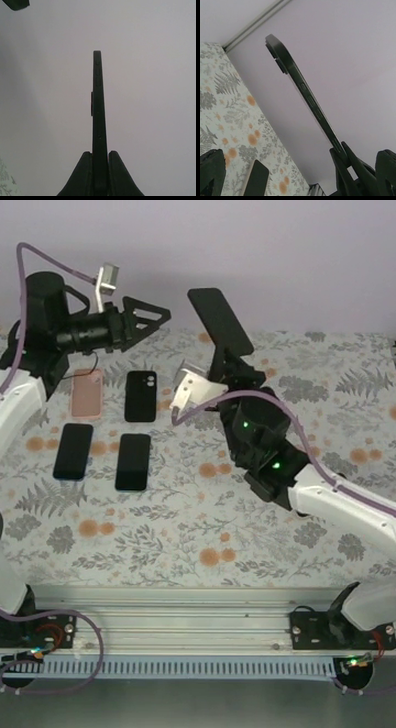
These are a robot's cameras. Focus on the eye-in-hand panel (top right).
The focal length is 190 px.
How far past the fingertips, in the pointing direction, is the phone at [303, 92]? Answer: Close to 5.7 cm.
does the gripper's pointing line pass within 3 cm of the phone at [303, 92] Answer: yes
